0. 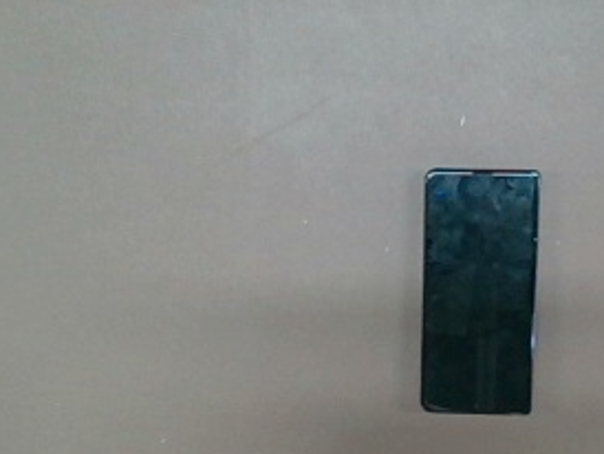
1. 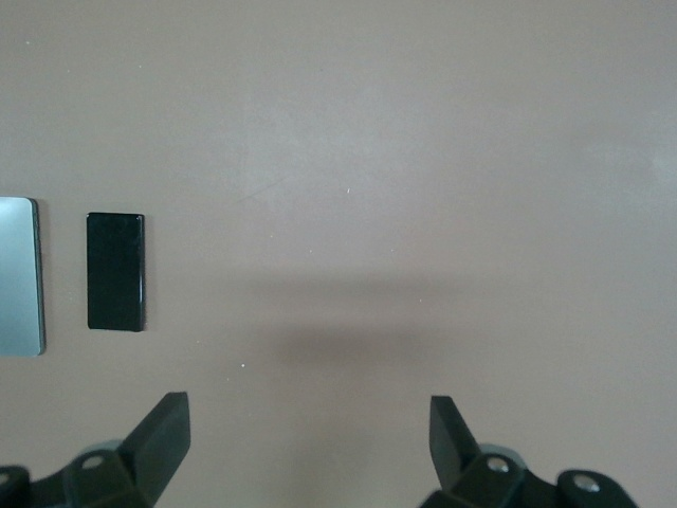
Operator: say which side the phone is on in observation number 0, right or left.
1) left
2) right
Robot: 2
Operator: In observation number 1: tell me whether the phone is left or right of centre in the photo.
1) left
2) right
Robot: 1
